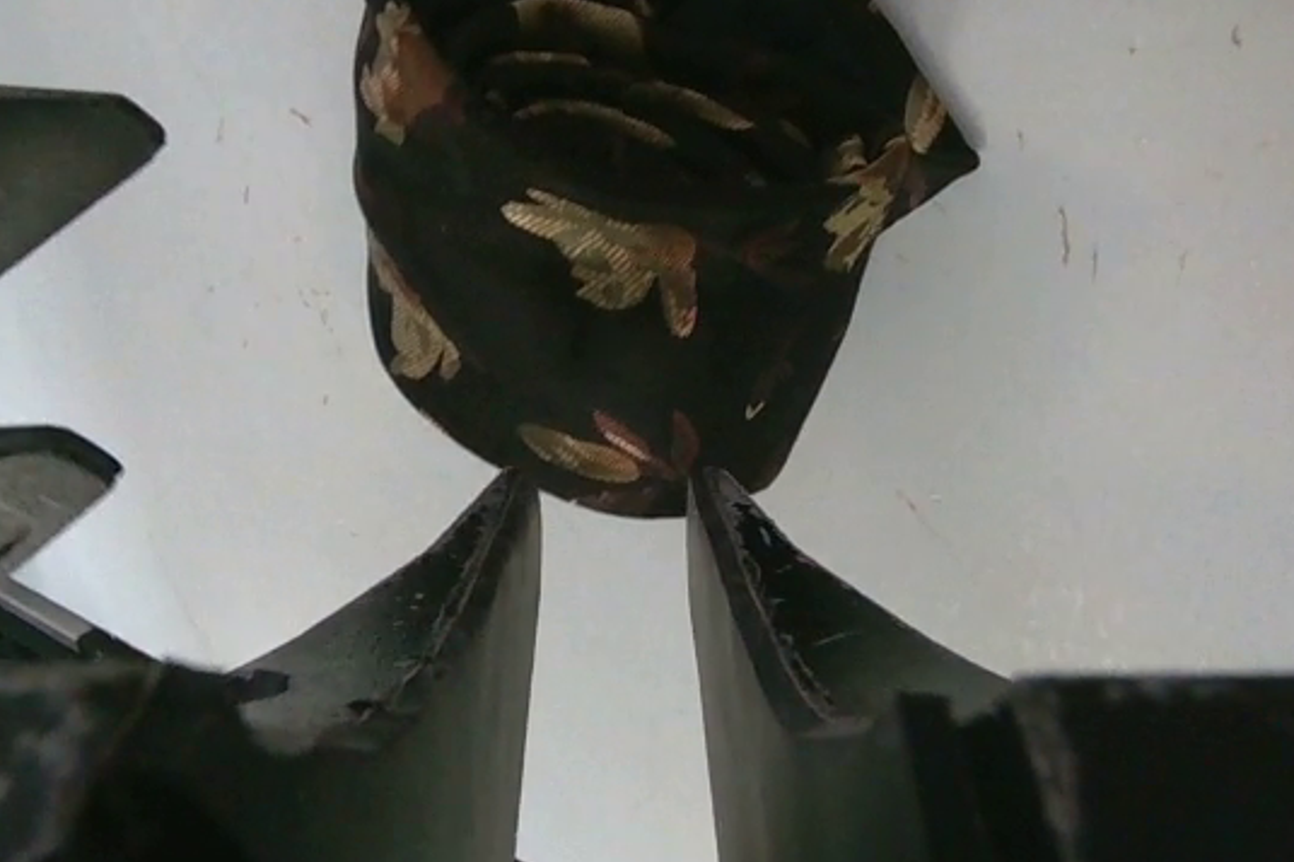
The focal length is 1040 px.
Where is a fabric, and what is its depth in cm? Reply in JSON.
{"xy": [660, 131], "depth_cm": 15.2}
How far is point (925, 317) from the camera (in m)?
0.191
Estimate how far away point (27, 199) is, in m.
0.213
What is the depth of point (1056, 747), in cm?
3.2
